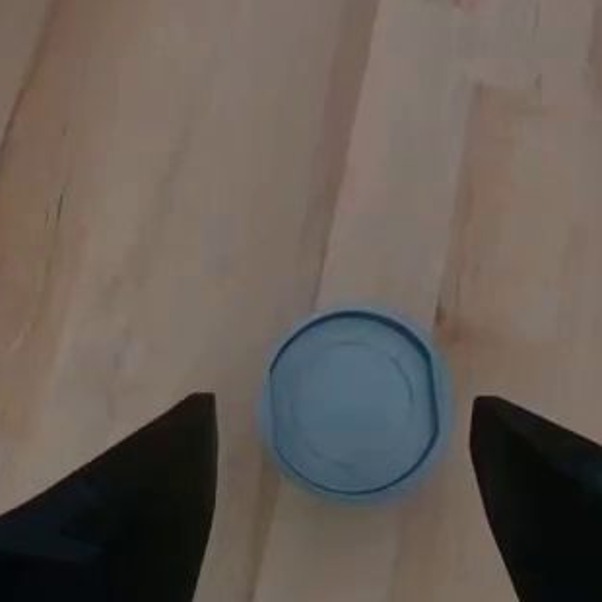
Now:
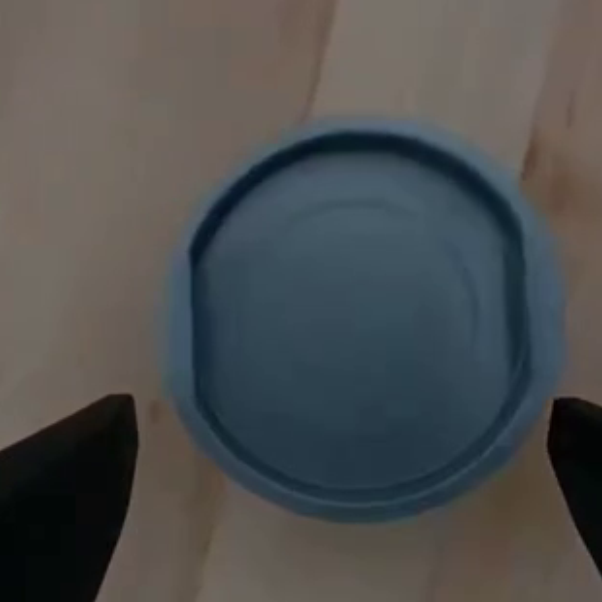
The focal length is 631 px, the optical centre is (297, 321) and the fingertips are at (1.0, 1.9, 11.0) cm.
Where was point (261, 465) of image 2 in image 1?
[303, 477]
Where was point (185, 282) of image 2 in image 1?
[267, 384]
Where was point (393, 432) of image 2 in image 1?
[370, 460]
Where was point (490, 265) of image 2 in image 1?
[418, 374]
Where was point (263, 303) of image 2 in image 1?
[304, 394]
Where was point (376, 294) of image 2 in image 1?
[361, 389]
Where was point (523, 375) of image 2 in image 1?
[435, 430]
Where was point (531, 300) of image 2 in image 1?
[437, 390]
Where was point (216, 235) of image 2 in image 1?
[279, 360]
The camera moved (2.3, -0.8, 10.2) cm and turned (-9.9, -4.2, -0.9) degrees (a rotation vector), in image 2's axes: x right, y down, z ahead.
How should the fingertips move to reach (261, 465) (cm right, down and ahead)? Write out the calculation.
Same point in image 1: (303, 477)
Lens distortion: small
Without the rotation = (303, 477) rotated by (9.9, 4.2, 0.9) degrees = (347, 366)
Shift in y = 366 - 465 = -99 px
Pixels from centre = 366 - 321 = 45 px
Depth = (focal length * move down - pixels from centre * move ahead) / shift = (631 * (-0.8) - 45 * 10.2) / (-99) = (-504.8 - 459) / (-99) = -963.8 / (-99) = 9.7 cm
Right of the camera = (x - centre x) * depth / focal length = (261 - 297) * 9.7 / 631 = -0.6 cm
Down from the camera = (y - centre y) * depth / focal length = (465 - 321) * 9.7 / 631 = 2.2 cm
From the fingertips = (right, down, depth) - fingertips = (-0.6, 2.2, 9.7) - (1.0, 1.9, 11.0) = (-1.6, 0.3, -1.3) cm
Would the fingertips close on that exact spot? yes
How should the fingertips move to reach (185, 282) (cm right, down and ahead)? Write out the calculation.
Same point in image 1: (267, 384)
Lens distortion: small
Without the rotation = (267, 384) rotated by (9.9, 4.2, 0.9) degrees = (313, 275)
Shift in x = 313 - 185 = 128 px
Pixels from centre = 313 - 297 = 16 px
Depth = (focal length * move right - pixels from centre * move ahead) / shift = (631 * 2.3 - 16 * 10.2) / 128 = (1451.3 - 163.2) / 128 = 1288.1 / 128 = 10.1 cm
Right of the camera = (x - centre x) * depth / focal length = (185 - 297) * 10.1 / 631 = -1.8 cm
Down from the camera = (y - centre y) * depth / focal length = (282 - 321) * 10.1 / 631 = -0.6 cm
From the fingertips = (right, down, depth) - fingertips = (-1.8, -0.6, 10.1) - (1.0, 1.9, 11.0) = (-2.8, -2.5, -0.9) cm
Would the fingertips close on that exact spot? no
